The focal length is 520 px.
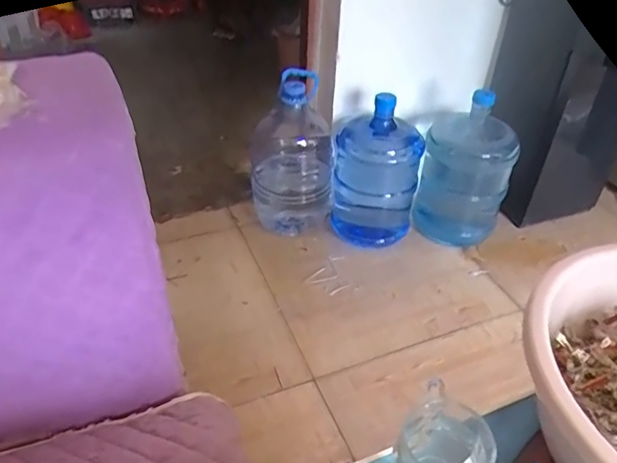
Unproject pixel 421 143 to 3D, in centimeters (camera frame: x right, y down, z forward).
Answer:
(30.7, -23.8, 140.1)

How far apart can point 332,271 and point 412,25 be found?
2.432 feet

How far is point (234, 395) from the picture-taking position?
3.707 ft

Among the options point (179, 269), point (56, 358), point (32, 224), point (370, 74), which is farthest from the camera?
point (370, 74)

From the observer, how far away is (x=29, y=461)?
0.558m

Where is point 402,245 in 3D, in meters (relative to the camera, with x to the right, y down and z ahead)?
(0.275, 0.042, 1.508)

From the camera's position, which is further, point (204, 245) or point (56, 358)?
point (204, 245)

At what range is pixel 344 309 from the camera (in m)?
1.341

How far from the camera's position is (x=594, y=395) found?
1.541 feet

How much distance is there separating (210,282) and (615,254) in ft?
3.360

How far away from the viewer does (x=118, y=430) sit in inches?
23.31

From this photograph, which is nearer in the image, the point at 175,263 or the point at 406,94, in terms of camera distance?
the point at 175,263

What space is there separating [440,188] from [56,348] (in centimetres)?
126.2

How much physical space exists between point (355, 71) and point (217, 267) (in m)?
0.694

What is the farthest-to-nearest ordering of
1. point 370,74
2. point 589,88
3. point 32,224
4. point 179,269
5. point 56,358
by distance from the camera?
point 589,88, point 370,74, point 179,269, point 56,358, point 32,224

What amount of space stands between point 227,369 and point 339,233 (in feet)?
1.770

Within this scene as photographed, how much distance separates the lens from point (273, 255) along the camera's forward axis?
1.467 meters

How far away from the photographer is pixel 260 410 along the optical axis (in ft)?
3.662

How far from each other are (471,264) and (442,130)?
41.0cm

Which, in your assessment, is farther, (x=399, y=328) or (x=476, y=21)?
(x=476, y=21)

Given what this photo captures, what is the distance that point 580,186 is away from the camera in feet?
6.578

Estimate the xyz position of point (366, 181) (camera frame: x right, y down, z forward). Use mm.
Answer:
(162, -138, 1435)

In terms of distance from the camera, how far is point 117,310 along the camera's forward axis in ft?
1.814
